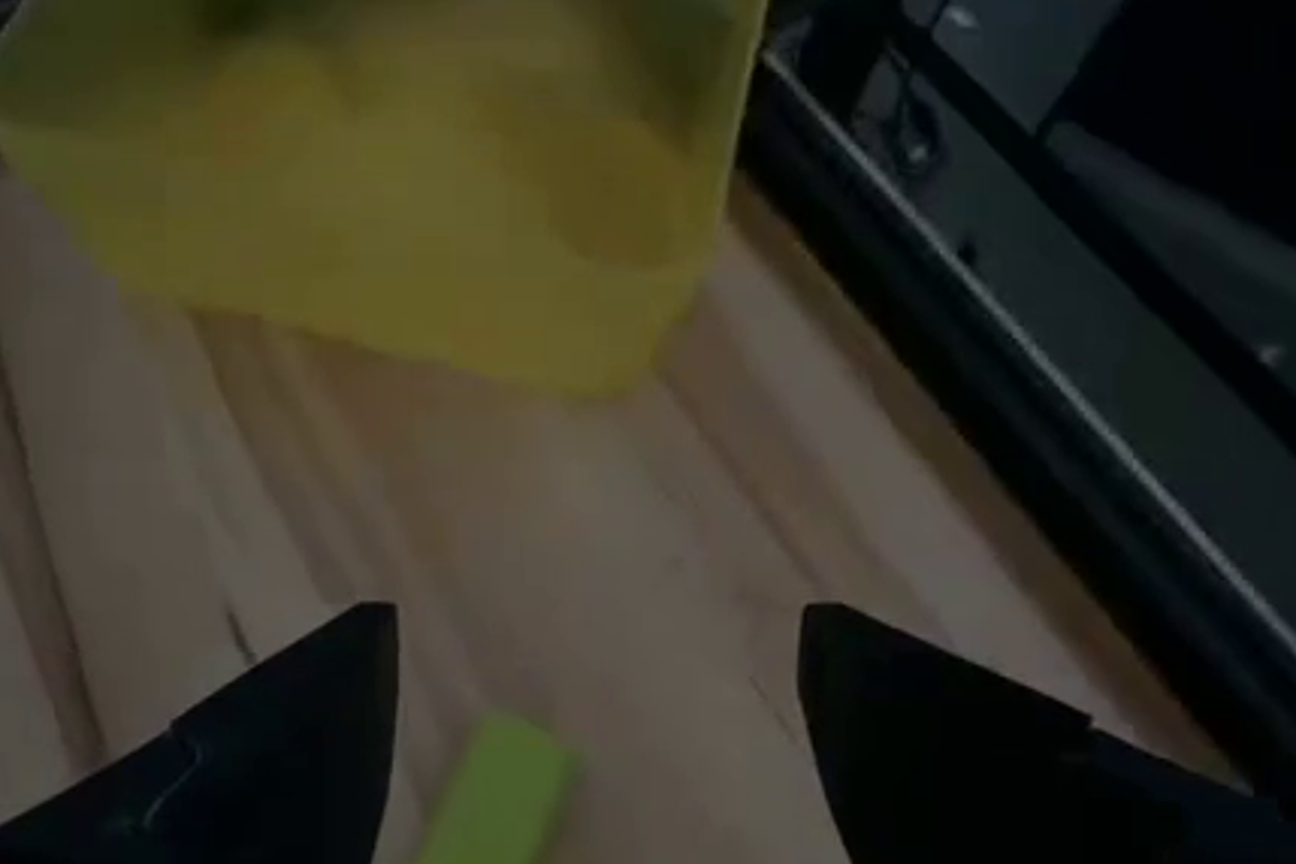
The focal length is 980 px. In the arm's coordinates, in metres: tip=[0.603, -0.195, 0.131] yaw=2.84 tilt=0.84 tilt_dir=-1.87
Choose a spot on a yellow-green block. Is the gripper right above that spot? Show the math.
Yellow-green block: pixel (478, 832)
Where the gripper would land: (561, 812)
Gap right in the picture ≈ -0.018 m
Gap up in the picture ≈ -0.005 m
Picture right, in the arm's axes = (cos(yaw), sin(yaw)) = (cos(2.84), sin(2.84)) = (-0.955, 0.297)
Picture up, in the arm's axes = (-sin(yaw), cos(yaw)) = (-0.297, -0.955)
Move = gap right · picture right + gap up · picture up = -0.018 · (-0.955, 0.297) + (-0.005) · (-0.297, -0.955) = (0.019, -0.001) m
Target = tip + move = (0.603, -0.195) + (0.019, -0.001) = (0.622, -0.196) m
Distance to move = √(0.019² + (-0.001)²) = 0.019 m
Lined up (within 0.02 m)? 0.019 < 0.02, so yes
